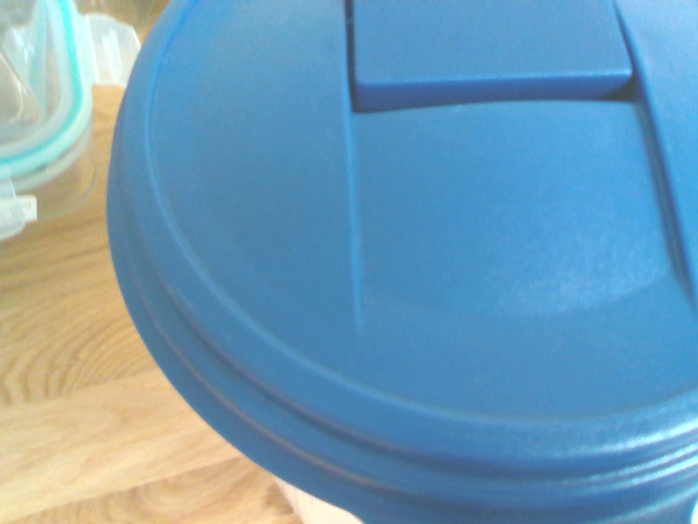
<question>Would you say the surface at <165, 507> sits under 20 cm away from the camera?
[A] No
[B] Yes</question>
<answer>A</answer>
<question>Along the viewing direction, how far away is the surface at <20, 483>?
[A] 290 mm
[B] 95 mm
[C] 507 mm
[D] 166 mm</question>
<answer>A</answer>
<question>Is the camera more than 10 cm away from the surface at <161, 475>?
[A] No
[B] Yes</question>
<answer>B</answer>
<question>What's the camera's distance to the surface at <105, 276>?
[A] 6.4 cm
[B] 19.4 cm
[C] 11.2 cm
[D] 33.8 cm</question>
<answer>D</answer>
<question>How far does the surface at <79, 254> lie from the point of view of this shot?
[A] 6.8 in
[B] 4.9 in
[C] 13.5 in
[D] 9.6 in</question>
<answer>C</answer>
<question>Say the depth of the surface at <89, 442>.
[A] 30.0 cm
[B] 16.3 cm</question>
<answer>A</answer>
